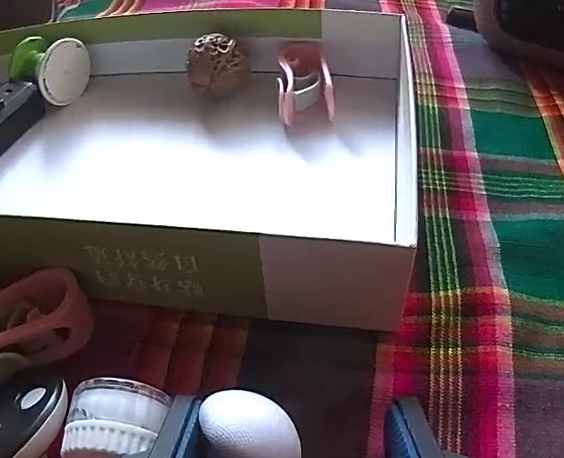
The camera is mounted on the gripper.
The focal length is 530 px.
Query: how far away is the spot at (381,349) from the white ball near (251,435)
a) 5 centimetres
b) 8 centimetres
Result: a
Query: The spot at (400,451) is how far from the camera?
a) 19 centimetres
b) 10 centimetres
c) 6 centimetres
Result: b
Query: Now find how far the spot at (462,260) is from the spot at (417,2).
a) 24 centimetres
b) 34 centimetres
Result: a
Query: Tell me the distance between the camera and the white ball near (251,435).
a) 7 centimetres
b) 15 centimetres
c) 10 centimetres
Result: c
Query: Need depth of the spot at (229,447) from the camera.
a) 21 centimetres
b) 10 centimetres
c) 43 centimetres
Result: b
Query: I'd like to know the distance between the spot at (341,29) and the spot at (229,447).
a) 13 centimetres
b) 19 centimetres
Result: b
